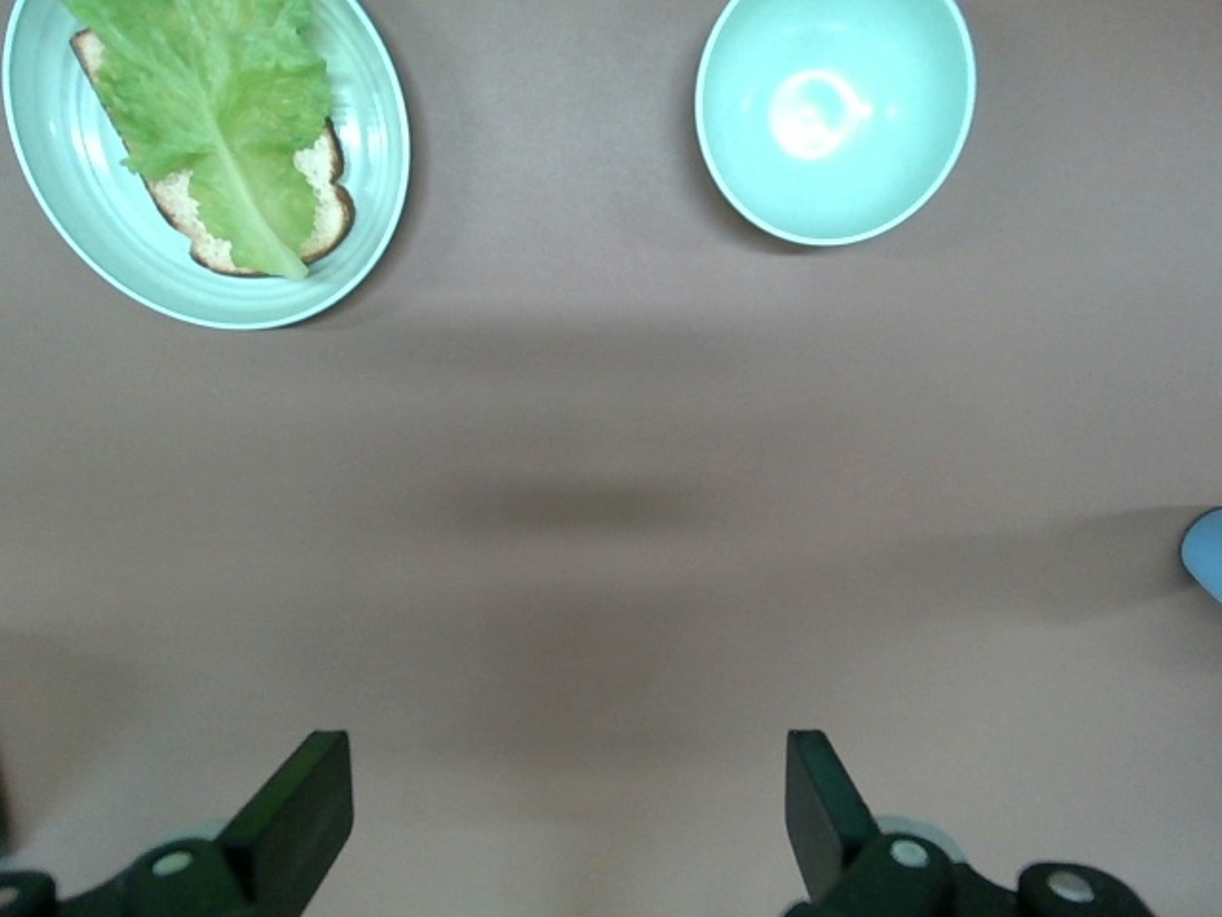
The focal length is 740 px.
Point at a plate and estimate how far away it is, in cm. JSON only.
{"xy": [833, 104], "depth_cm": 39.6}
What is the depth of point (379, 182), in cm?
40.3
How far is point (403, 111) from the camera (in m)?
0.379
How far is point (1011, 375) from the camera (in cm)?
45.6
